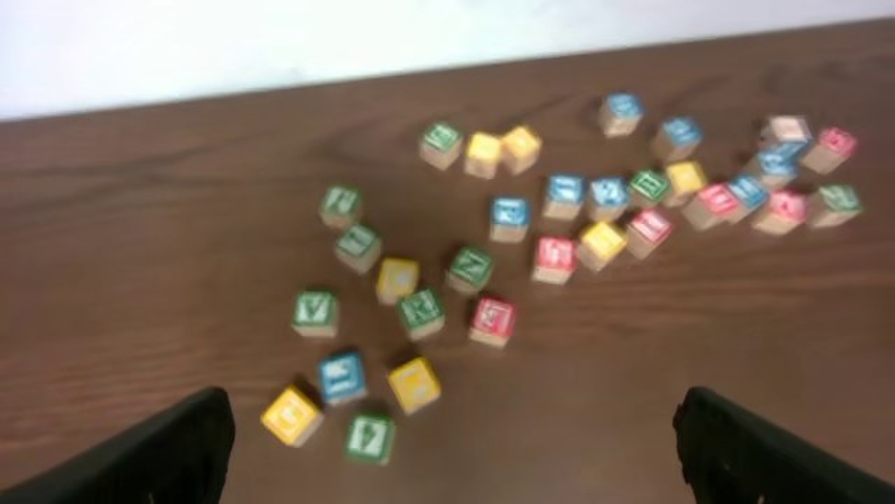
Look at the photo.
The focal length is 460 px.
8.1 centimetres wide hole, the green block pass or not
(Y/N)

Y

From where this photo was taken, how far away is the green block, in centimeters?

Approx. 33.8 centimetres

